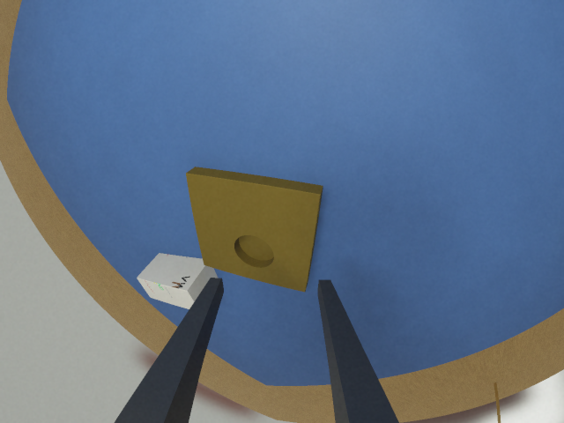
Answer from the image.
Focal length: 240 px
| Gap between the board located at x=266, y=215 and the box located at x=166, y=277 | 0.5 cm |
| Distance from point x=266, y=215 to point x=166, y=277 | 15.3 cm |
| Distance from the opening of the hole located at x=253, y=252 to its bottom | 1.0 cm |
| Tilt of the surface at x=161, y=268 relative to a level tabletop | 90 deg |
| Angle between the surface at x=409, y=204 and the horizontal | 0 deg |
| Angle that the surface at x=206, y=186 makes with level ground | 0 deg |
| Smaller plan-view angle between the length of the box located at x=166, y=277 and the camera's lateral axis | 11 deg |
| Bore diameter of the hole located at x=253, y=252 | 3.9 cm |
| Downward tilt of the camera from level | 54 deg |
